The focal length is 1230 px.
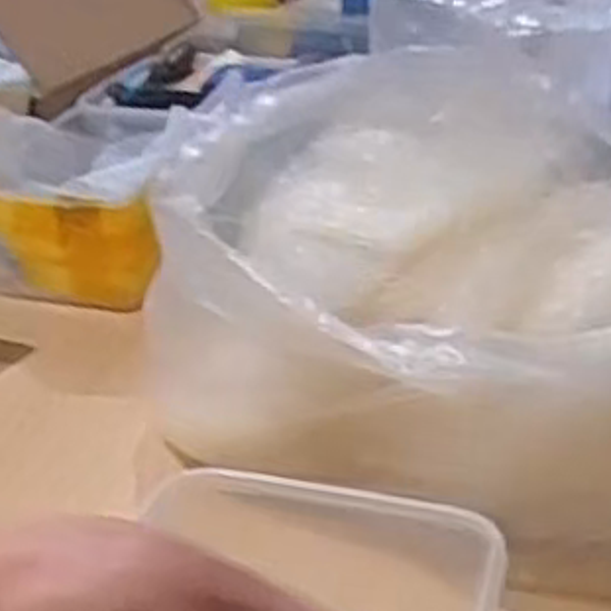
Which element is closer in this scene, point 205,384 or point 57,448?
point 205,384

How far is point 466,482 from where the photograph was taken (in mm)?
842

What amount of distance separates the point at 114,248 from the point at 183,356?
38.3 cm

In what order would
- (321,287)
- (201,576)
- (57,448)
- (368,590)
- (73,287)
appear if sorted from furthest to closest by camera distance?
1. (73,287)
2. (57,448)
3. (368,590)
4. (321,287)
5. (201,576)

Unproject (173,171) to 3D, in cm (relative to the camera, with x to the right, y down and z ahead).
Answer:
(-9.0, -9.0, 84.1)

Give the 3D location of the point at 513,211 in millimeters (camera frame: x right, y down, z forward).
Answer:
(142, -64, 862)

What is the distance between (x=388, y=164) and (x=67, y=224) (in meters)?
0.420

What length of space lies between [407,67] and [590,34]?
326 mm

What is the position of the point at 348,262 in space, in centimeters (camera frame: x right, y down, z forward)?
(2.8, -2.8, 82.2)

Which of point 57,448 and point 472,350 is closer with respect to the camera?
point 472,350

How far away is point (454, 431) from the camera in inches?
32.07

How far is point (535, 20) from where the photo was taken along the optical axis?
1.210 m

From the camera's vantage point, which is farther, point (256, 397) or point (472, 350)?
point (256, 397)

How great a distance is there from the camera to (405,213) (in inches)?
33.92

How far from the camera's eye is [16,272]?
131.3 centimetres

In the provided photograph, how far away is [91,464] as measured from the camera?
1058mm

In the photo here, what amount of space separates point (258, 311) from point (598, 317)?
7.91 inches

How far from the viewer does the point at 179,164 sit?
0.841 meters

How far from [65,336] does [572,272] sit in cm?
58.2

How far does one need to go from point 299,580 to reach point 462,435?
0.177 metres

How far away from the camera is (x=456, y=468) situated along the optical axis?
32.98 inches

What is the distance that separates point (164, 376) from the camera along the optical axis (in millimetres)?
868

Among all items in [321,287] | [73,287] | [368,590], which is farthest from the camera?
[73,287]
